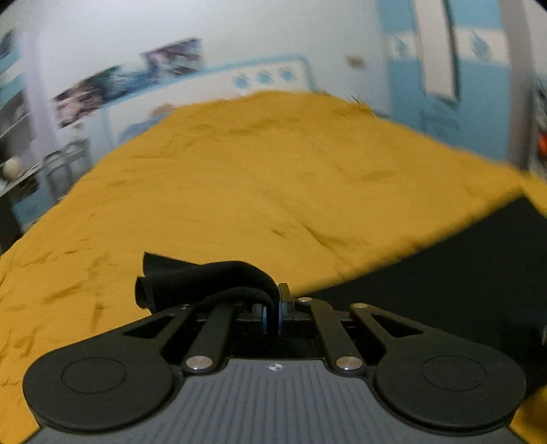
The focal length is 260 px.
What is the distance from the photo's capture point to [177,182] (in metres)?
0.69

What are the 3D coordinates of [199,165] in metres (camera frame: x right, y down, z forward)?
(-0.246, -0.215, 0.800)

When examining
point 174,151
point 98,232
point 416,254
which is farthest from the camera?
point 174,151

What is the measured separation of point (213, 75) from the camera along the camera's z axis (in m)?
1.52

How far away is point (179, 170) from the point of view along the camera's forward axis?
79.3 cm

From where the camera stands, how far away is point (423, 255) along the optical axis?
26.9 cm

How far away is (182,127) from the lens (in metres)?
1.18

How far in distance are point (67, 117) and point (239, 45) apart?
57.08 inches

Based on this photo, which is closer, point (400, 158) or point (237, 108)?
point (400, 158)

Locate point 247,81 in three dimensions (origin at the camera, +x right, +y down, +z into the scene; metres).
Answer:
(-0.187, -1.048, 1.580)

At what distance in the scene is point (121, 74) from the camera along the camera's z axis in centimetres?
136.9

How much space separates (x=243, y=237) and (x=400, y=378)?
0.35 m

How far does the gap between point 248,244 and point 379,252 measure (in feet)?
0.60

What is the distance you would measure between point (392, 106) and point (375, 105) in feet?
0.60

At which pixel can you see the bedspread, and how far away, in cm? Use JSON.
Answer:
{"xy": [222, 178], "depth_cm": 64.4}

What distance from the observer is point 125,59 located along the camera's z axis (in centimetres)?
131.9

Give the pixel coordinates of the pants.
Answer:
[212,277]

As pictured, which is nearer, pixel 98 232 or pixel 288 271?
pixel 288 271

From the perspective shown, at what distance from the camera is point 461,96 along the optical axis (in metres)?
1.15
